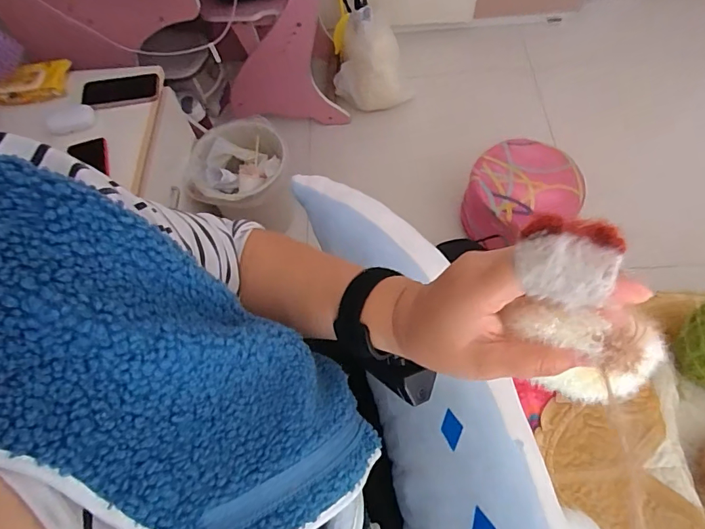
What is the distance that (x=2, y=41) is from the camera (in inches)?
37.27

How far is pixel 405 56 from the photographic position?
64.55 inches

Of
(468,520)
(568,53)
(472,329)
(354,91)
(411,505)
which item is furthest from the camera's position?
(568,53)

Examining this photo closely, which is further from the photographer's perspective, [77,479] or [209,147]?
[209,147]

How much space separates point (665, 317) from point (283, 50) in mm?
1182

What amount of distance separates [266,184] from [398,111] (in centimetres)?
67.6

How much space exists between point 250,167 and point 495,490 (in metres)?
1.068

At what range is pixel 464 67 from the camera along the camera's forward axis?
159.7cm

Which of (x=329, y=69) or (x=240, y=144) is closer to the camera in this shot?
(x=240, y=144)

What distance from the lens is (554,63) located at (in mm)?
1686

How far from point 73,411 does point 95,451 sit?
21 millimetres

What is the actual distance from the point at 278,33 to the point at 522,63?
3.193ft

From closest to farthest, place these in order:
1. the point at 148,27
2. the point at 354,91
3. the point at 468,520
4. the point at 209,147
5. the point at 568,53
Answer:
the point at 468,520, the point at 148,27, the point at 209,147, the point at 354,91, the point at 568,53

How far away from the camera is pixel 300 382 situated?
0.960ft

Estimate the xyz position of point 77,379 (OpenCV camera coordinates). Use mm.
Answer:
(-123, 51, 194)

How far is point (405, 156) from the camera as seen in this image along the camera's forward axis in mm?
1605

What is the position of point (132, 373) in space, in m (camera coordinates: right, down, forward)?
(-0.105, 0.052, 0.208)

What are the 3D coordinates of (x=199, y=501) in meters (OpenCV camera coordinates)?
(-0.079, 0.122, 0.225)

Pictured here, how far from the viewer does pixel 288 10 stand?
120.2 cm

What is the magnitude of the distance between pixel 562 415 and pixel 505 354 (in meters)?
0.422

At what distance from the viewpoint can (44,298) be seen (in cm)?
18.2

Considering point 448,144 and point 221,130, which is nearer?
point 221,130

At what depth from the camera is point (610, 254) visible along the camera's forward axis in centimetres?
19.7
